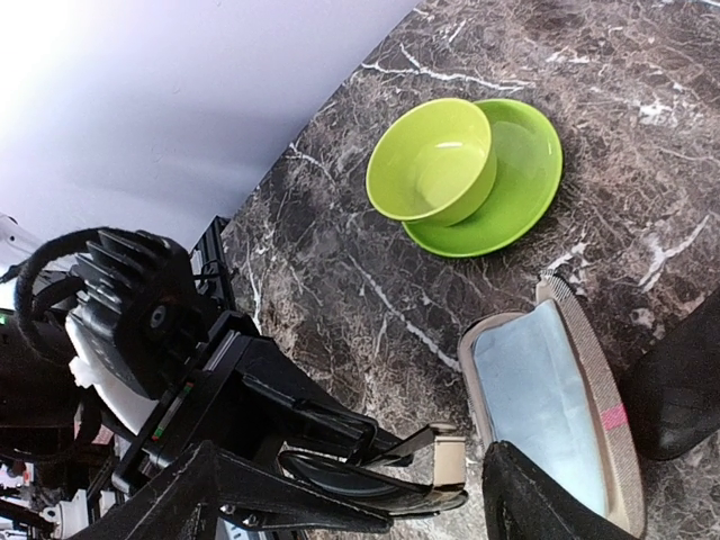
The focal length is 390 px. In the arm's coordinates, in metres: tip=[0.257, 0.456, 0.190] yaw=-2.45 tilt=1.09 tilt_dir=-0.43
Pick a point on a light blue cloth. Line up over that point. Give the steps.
Light blue cloth: pixel (531, 379)
Spot straight below the gripper: (526, 447)
Gap right in the picture ≈ 0.012 m
Gap up in the picture ≈ 0.042 m
Picture right, in the arm's axes = (cos(yaw), sin(yaw)) = (cos(-2.45), sin(-2.45)) = (-0.770, -0.638)
Picture up, in the arm's axes = (-sin(yaw), cos(yaw)) = (0.638, -0.770)
Move = gap right × picture right + gap up × picture up = 0.012 × (-0.770, -0.638) + 0.042 × (0.638, -0.770) = (0.018, -0.040) m
Target = tip + move = (0.257, 0.456) + (0.018, -0.040) = (0.275, 0.416) m
Length of the move = √(0.018² + (-0.040)²) = 0.044 m
Lined up before moving (within 0.02 m)? 0.044 ≥ 0.02, so no
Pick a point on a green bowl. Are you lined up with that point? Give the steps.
Green bowl: pixel (431, 169)
Spot straight below the gripper: (526, 447)
Gap right in the picture ≈ -0.036 m
Gap up in the picture ≈ 0.232 m
Picture right, in the arm's axes = (cos(yaw), sin(yaw)) = (cos(-2.45), sin(-2.45)) = (-0.770, -0.638)
Picture up, in the arm's axes = (-sin(yaw), cos(yaw)) = (0.638, -0.770)
Move = gap right × picture right + gap up × picture up = -0.036 × (-0.770, -0.638) + 0.232 × (0.638, -0.770) = (0.176, -0.156) m
Target = tip + move = (0.257, 0.456) + (0.176, -0.156) = (0.433, 0.300) m
Length of the move = √(0.176² + (-0.156)²) = 0.235 m
Lined up (within 0.02 m)? 0.235 ≥ 0.02, so no
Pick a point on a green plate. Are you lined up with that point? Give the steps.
Green plate: pixel (525, 141)
Spot straight below the gripper: (526, 447)
Gap right in the picture ≈ 0.051 m
Gap up in the picture ≈ 0.223 m
Picture right, in the arm's axes = (cos(yaw), sin(yaw)) = (cos(-2.45), sin(-2.45)) = (-0.770, -0.638)
Picture up, in the arm's axes = (-sin(yaw), cos(yaw)) = (0.638, -0.770)
Move = gap right × picture right + gap up × picture up = 0.051 × (-0.770, -0.638) + 0.223 × (0.638, -0.770) = (0.103, -0.204) m
Target = tip + move = (0.257, 0.456) + (0.103, -0.204) = (0.360, 0.252) m
Length of the move = √(0.103² + (-0.204)²) = 0.229 m
Lined up (within 0.02 m)? 0.229 ≥ 0.02, so no
